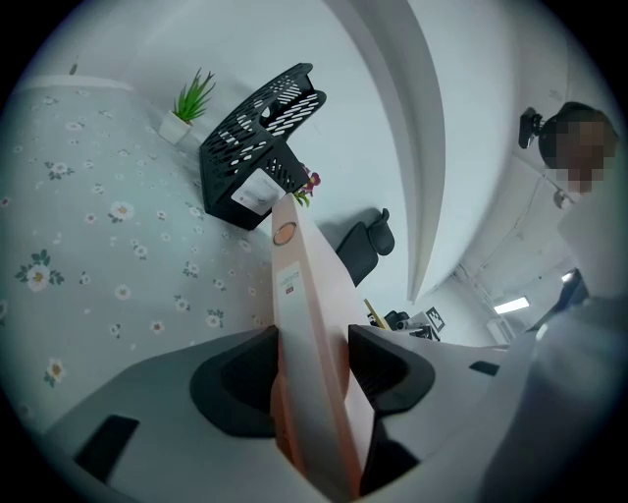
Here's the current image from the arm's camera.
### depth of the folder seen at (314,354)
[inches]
2.9 inches

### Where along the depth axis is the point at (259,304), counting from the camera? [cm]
15.1 centimetres

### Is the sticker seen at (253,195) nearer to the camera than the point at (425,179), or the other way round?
The sticker seen at (253,195)

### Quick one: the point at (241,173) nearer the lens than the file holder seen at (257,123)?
Yes

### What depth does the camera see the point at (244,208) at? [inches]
7.7 inches

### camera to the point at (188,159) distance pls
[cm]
19.1 centimetres

